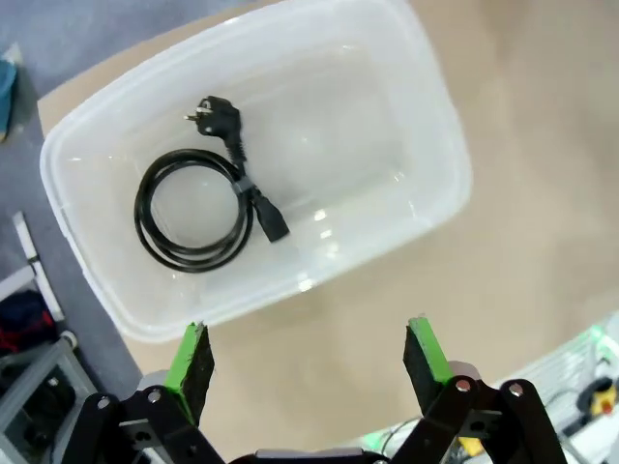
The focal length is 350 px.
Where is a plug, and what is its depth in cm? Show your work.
Position in the image: (272, 221)
Endpoints: (258, 195), (280, 238)
Apparent size = sqrt((280 - 258)**2 + (238 - 195)**2) = 48 px
Real size ~ 4.7 cm
Depth = focal length * real size / apparent size = 350 * 4.7 / 48 = 34.3 cm
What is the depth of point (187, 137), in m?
0.333
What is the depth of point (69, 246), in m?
1.229
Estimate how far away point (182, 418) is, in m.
0.085
